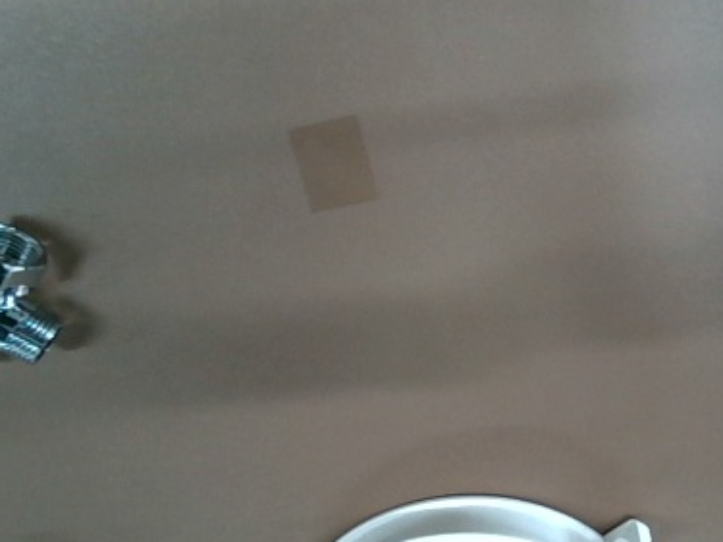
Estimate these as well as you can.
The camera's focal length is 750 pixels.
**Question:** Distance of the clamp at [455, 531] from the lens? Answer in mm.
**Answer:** 285 mm.

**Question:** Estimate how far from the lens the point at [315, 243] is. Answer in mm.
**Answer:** Looks like 268 mm.

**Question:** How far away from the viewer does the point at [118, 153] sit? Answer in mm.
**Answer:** About 263 mm from the camera.

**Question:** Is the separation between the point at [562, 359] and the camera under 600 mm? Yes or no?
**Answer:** yes

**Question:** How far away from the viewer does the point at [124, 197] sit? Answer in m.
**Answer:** Its depth is about 0.268 m.

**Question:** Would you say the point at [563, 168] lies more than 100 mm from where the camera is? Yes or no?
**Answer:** yes

